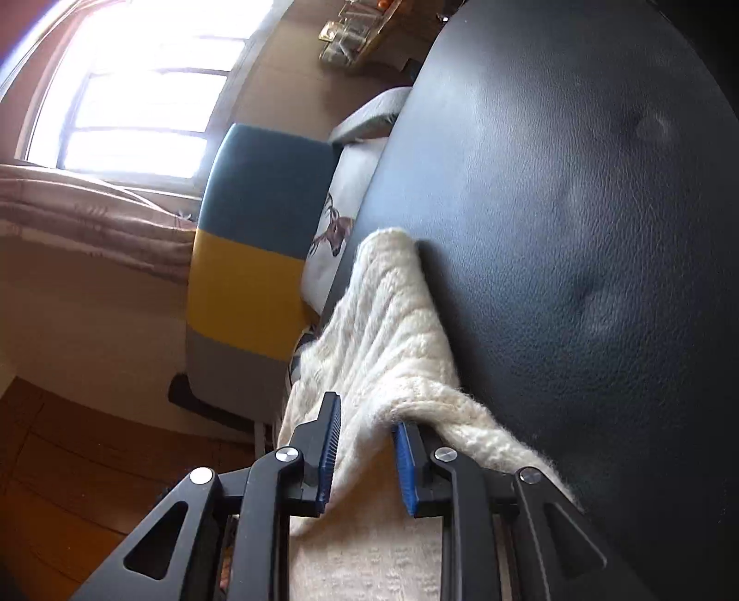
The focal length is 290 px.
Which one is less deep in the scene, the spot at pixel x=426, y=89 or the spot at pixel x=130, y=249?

spot at pixel x=426, y=89

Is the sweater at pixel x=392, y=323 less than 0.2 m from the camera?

Yes

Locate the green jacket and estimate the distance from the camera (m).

Not in this picture

